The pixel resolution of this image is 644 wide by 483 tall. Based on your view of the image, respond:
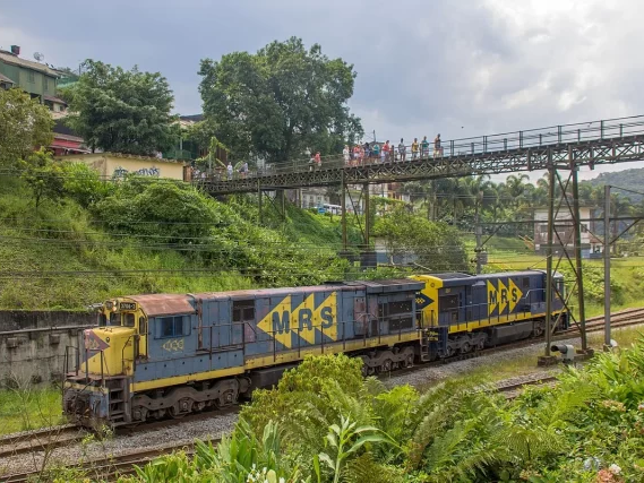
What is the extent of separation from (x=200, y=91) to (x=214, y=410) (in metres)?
41.3

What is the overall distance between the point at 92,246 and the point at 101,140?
18001mm

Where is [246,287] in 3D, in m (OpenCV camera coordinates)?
(-3.44, 2.10, 27.19)

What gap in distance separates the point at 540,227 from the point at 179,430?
56.4 meters

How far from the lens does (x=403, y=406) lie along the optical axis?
6.74 meters

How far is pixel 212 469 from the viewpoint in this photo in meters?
5.42

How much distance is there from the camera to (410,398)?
7071 mm

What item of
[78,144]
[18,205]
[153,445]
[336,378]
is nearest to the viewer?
[336,378]

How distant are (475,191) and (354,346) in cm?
5122

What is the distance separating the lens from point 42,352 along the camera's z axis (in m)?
18.3

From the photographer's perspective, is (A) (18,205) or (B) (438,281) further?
(A) (18,205)

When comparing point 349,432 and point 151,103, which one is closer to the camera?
point 349,432

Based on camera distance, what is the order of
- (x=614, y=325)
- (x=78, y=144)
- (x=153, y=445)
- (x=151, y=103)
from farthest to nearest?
(x=78, y=144)
(x=151, y=103)
(x=614, y=325)
(x=153, y=445)

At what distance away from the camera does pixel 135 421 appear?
14.0 metres

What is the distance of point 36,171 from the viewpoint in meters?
26.4

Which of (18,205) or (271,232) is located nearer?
(18,205)

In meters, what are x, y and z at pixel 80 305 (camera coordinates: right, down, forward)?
(-8.71, 2.33, 21.55)

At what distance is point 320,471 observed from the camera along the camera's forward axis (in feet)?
19.0

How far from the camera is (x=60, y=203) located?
27.4 metres

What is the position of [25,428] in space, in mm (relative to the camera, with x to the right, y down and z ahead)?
(-6530, 4112, 13119)

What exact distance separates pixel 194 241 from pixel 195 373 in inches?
559

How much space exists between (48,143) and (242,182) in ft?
35.1

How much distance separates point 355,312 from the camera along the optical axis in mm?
18975
